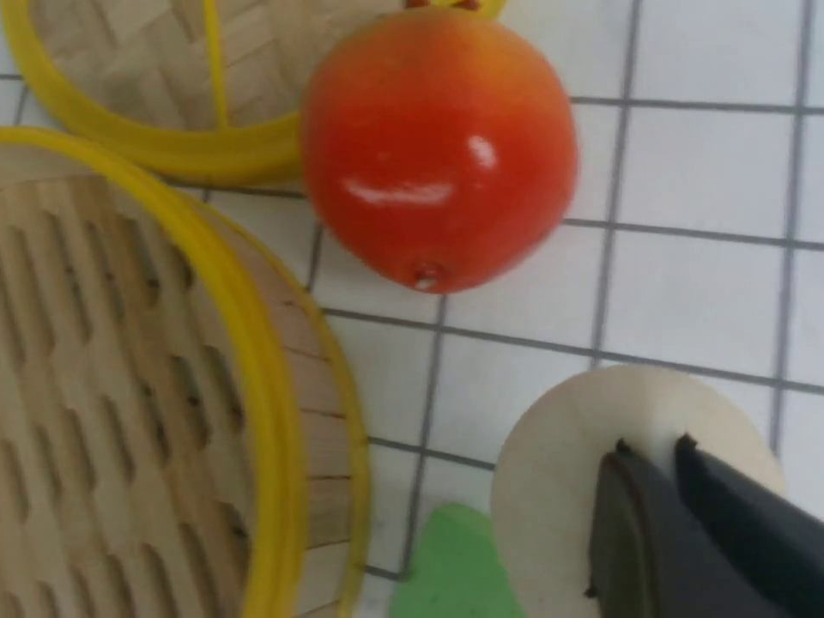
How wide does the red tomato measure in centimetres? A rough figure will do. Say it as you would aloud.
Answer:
eight centimetres
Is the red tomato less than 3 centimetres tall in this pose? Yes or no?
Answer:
no
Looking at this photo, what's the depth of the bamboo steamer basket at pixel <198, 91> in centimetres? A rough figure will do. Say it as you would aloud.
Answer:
twenty-eight centimetres
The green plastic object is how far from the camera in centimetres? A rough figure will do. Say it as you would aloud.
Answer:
twenty centimetres
